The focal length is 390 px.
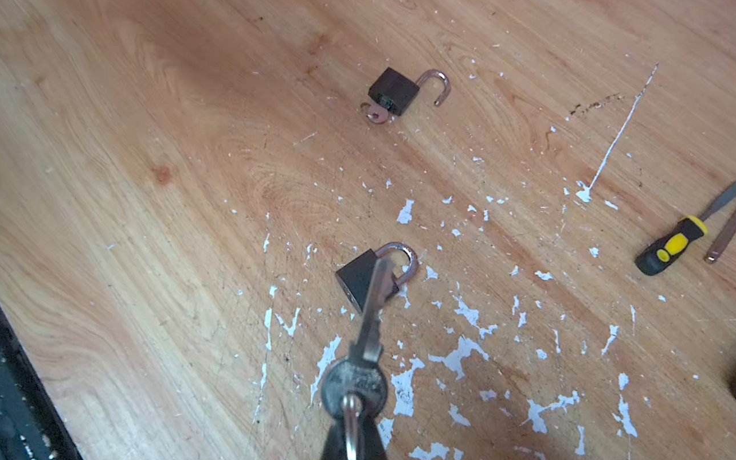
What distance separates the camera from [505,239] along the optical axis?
280mm

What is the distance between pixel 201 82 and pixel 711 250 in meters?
0.405

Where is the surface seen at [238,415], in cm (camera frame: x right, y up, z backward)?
(-7.3, -9.7, -21.7)

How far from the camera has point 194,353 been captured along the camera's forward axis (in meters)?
0.226

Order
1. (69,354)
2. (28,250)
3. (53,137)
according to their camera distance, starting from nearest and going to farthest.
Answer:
(69,354) < (28,250) < (53,137)

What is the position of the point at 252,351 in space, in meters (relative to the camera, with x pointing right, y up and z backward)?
(-0.070, -0.068, -0.230)

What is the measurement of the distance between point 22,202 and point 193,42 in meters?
0.172

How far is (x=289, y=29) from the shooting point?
1.111ft

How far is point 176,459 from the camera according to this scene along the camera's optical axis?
205mm

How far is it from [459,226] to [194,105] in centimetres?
22.1

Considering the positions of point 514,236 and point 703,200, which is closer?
point 514,236

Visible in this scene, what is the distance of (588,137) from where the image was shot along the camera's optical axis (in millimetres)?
326

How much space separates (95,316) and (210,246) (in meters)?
0.075

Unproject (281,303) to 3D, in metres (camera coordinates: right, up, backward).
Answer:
(-0.056, -0.043, -0.244)

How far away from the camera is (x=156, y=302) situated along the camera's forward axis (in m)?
0.235

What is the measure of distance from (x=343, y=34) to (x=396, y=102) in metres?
0.092

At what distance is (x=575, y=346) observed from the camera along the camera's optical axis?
0.255m

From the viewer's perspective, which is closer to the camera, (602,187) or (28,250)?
(28,250)

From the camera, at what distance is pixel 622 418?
24.1cm

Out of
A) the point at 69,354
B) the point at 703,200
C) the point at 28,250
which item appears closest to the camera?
the point at 69,354

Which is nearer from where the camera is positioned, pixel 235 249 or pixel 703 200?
pixel 235 249

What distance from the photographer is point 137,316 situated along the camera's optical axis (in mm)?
230

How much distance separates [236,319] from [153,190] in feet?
0.352
